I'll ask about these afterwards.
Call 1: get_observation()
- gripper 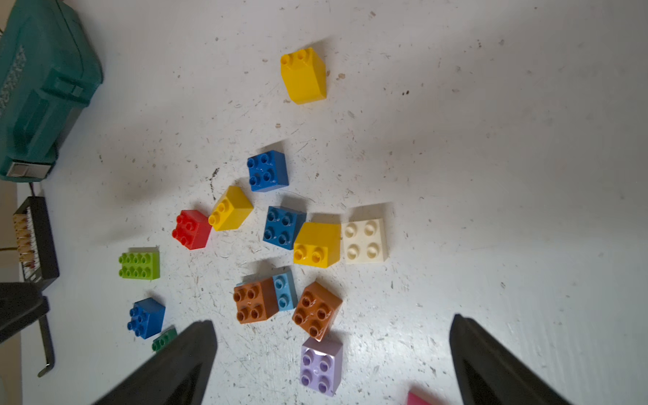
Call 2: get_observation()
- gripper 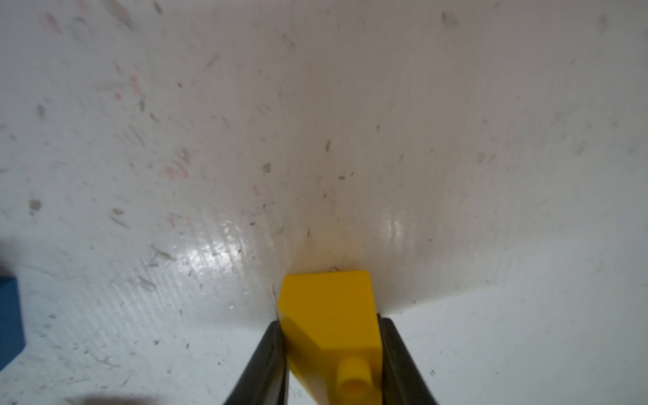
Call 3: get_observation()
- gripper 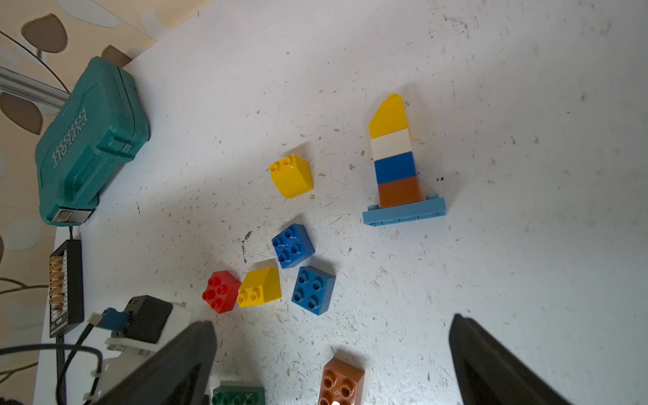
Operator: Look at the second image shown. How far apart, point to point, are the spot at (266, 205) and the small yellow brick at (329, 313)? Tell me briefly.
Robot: Estimated: 1.5 in.
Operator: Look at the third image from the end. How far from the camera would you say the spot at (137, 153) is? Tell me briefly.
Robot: 13.5 in from the camera.
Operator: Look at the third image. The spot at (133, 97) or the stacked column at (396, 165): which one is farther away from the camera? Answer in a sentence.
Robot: The spot at (133, 97) sits farther back.
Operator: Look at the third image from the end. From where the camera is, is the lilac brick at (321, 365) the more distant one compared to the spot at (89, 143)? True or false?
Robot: False
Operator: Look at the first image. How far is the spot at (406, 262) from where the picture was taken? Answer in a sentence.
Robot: The depth is 8.0 in.
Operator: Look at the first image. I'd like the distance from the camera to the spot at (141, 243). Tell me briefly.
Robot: Around 13.1 in.
